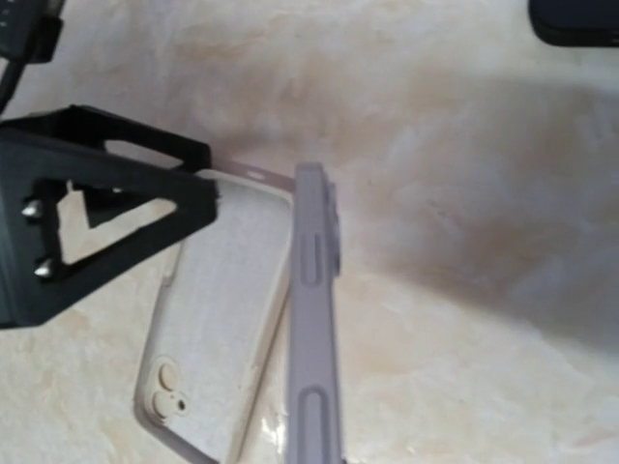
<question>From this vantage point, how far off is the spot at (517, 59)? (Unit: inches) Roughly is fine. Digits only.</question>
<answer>7</answer>
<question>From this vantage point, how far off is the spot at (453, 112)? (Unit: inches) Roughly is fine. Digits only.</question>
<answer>8</answer>
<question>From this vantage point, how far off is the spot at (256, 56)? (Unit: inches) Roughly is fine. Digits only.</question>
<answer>10</answer>
